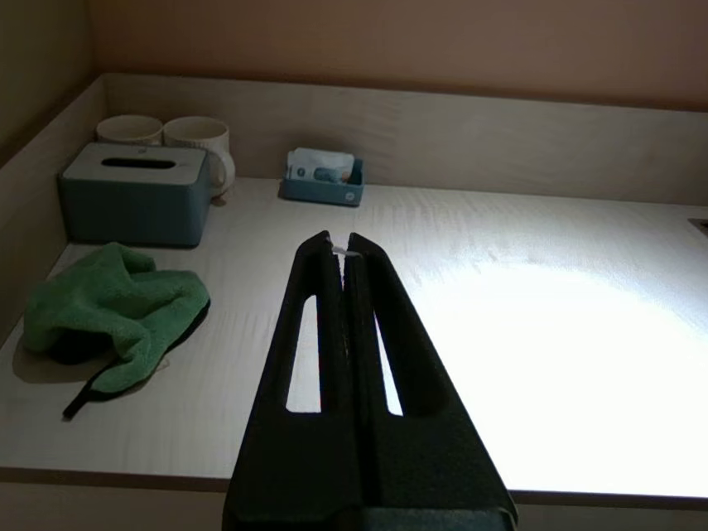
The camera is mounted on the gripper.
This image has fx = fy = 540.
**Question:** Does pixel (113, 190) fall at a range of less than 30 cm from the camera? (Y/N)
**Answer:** N

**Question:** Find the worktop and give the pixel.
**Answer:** (505, 364)

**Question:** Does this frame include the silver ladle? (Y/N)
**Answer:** N

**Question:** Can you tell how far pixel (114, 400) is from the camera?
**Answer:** approx. 44.5 cm

